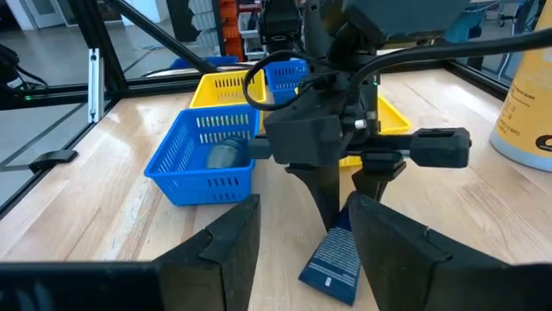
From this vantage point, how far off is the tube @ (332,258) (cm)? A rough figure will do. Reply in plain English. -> I'd estimate 23 cm.
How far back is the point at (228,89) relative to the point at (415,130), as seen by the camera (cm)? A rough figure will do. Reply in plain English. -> 12 cm farther.
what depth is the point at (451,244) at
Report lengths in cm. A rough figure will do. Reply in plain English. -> Maybe 7 cm.
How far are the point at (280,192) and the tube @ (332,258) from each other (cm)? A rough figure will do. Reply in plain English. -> About 11 cm.
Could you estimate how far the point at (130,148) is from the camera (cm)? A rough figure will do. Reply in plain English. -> Estimated at 43 cm.
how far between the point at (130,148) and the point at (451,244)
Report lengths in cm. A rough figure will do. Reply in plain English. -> I get 45 cm.
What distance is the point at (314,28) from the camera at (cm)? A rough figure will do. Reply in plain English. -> 21 cm.
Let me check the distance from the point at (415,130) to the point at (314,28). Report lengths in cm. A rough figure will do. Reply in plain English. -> Looks like 28 cm.
